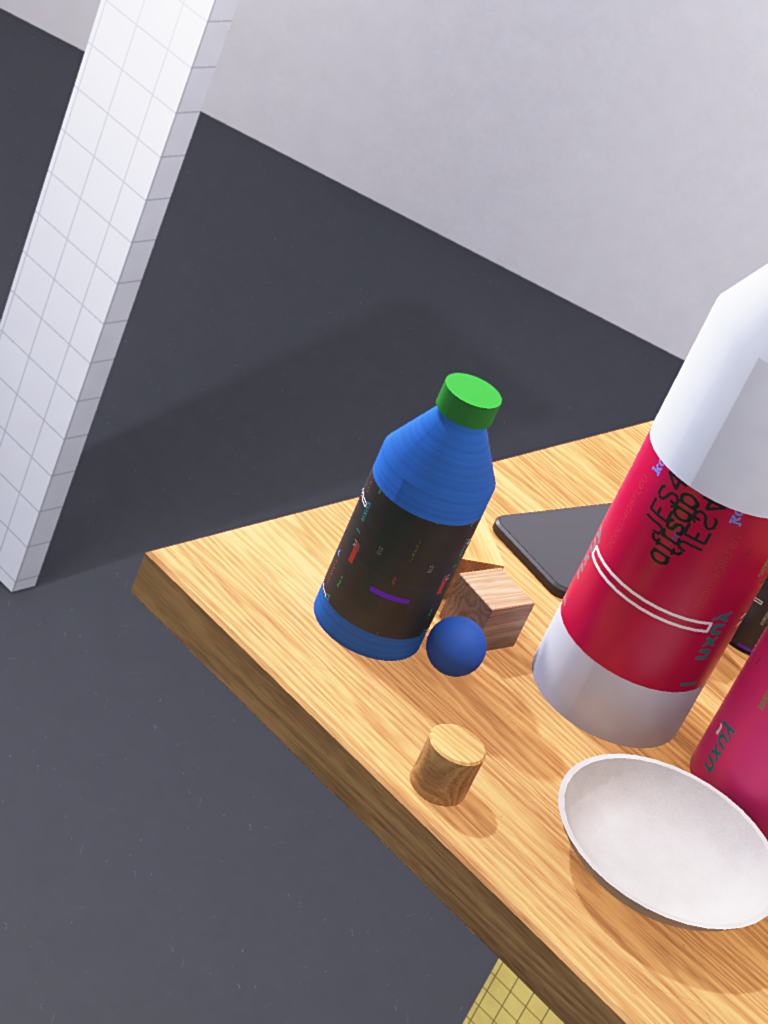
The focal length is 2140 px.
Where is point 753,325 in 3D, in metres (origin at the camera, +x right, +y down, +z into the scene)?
(0.176, -0.089, 1.018)

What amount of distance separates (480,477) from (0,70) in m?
2.97

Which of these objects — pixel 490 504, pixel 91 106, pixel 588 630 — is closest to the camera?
pixel 588 630

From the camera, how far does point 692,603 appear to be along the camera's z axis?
107.9cm

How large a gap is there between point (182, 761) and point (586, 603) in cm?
143.1

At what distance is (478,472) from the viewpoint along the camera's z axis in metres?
1.06

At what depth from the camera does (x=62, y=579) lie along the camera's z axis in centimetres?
268.0

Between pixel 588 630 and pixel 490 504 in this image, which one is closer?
pixel 588 630

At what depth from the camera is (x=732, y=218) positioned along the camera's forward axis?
147.68 inches

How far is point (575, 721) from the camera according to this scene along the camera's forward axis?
1.13 m

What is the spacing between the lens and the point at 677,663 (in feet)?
3.61

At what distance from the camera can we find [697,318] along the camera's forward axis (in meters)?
3.85

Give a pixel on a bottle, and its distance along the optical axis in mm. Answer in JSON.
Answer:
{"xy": [412, 525], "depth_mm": 1068}

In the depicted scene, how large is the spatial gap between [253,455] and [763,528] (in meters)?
2.06

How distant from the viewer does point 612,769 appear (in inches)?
42.35

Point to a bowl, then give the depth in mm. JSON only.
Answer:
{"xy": [665, 842], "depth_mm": 1068}

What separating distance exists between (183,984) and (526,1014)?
1.321 feet

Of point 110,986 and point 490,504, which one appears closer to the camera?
point 490,504

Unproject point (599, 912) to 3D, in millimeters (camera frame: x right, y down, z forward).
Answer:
(102, 189, 1012)
